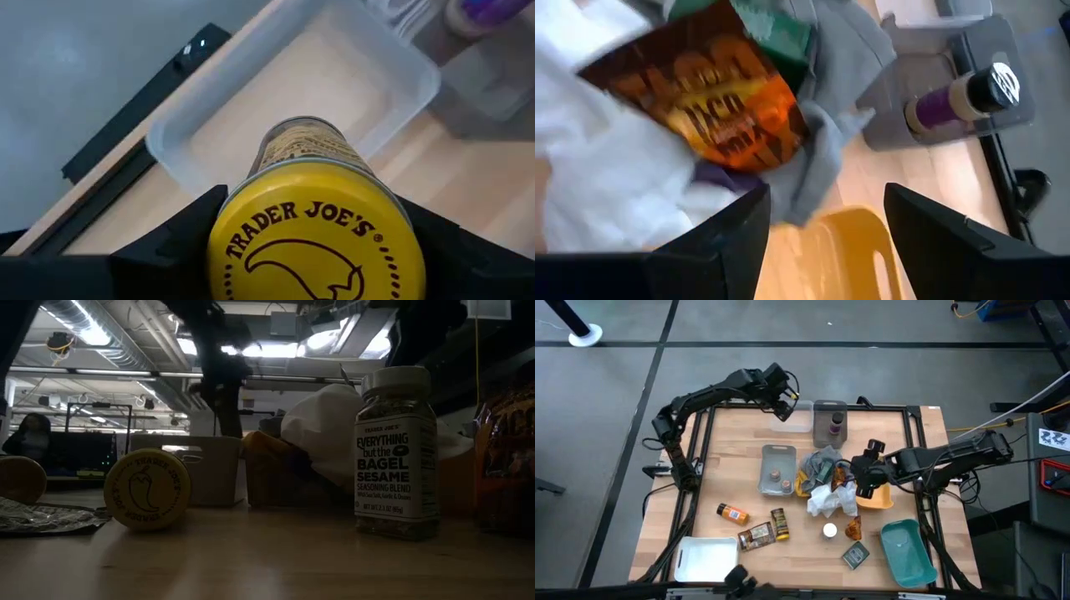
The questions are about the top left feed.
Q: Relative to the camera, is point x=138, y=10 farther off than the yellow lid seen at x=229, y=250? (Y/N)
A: Y.
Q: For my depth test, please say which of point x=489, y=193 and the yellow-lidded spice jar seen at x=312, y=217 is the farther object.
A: Point x=489, y=193 lies farther out.
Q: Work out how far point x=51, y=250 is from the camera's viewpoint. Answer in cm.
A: Estimated at 28.2 cm.
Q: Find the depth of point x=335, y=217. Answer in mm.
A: The depth is 64 mm.
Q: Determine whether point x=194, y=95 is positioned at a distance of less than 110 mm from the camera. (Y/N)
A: N.
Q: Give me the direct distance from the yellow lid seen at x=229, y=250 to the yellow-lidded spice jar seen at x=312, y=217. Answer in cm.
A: My estimate is 2.0 cm.
